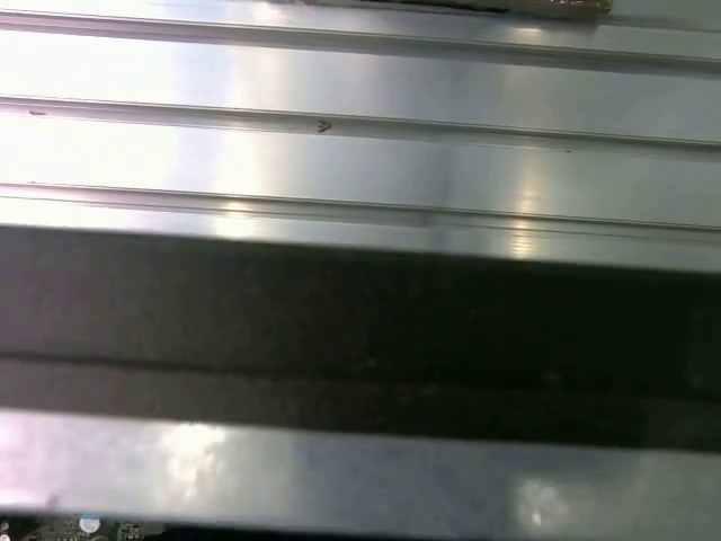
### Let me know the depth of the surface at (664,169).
About 21.4cm

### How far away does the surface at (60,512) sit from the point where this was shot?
About 17.4cm

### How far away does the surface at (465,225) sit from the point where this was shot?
About 20.8cm

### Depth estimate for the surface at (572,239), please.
About 20.6cm

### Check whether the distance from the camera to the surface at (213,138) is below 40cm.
Yes

